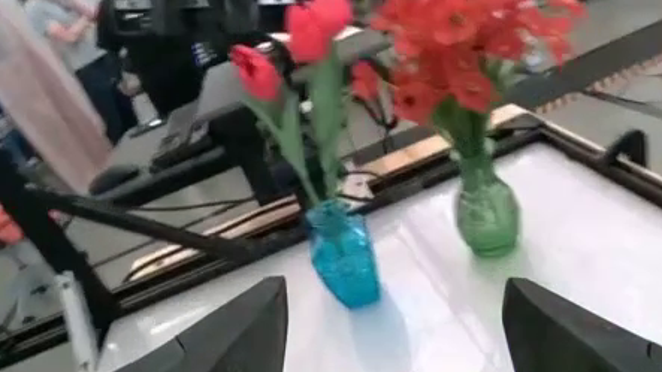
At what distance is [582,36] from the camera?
11.930 ft

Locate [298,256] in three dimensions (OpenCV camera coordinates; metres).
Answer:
(-0.048, 0.106, 0.724)

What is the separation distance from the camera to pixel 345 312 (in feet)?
1.89

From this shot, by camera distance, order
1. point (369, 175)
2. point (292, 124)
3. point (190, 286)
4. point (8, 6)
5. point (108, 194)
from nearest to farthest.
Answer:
point (292, 124) < point (190, 286) < point (369, 175) < point (108, 194) < point (8, 6)

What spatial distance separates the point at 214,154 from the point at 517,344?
106.2 centimetres

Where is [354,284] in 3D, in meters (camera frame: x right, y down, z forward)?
(0.028, 0.113, 0.546)

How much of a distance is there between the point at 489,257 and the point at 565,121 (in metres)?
2.35

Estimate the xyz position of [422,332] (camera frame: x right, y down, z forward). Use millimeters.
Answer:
(98, 157, 504)

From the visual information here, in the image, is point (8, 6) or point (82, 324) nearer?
point (82, 324)

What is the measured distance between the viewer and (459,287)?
0.54m

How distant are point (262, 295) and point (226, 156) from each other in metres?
1.04

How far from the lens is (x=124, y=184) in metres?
1.12

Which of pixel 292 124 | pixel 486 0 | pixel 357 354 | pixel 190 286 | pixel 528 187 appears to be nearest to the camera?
pixel 486 0

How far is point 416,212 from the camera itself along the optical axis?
2.339 feet

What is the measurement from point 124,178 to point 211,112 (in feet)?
0.83

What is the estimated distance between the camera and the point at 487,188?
0.53m

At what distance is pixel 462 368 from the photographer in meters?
0.45

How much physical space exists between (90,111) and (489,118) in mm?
4755

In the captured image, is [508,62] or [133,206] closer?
[508,62]

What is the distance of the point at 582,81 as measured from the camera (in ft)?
9.77

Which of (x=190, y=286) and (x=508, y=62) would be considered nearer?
(x=508, y=62)

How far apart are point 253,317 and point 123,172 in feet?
3.78

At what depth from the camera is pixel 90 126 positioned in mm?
4552
